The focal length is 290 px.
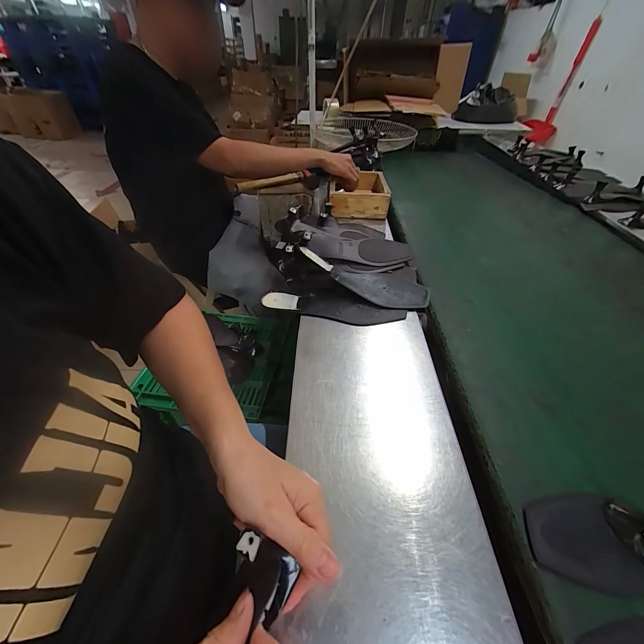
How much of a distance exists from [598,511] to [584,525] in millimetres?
27

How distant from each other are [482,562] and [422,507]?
0.060m

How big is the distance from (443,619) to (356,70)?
75.73 inches

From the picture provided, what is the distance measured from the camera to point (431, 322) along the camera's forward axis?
1.661 feet

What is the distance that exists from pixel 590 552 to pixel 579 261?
24.18 inches

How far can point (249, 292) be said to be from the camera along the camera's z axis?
0.817 meters

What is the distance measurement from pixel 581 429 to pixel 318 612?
0.373 metres

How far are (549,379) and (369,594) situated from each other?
376mm

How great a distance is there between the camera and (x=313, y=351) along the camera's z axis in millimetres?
428

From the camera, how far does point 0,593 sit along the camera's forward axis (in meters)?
0.127

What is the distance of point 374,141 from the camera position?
967 millimetres

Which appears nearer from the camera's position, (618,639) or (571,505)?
(618,639)

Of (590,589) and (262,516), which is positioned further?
(590,589)

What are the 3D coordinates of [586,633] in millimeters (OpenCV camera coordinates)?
(218, 257, 238)

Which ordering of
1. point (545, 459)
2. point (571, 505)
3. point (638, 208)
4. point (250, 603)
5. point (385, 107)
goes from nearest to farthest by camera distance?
point (250, 603)
point (571, 505)
point (545, 459)
point (638, 208)
point (385, 107)

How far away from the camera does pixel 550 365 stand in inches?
17.37

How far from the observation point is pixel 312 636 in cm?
22.1

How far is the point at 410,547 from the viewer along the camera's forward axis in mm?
260

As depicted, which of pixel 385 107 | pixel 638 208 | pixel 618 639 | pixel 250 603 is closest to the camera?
pixel 250 603

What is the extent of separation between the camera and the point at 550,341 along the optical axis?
0.477m

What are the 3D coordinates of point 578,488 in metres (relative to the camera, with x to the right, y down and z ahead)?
(0.280, 0.181, 0.314)

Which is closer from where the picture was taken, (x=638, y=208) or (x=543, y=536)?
(x=543, y=536)

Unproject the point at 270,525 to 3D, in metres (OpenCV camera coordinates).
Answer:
(-0.036, 0.144, 0.204)
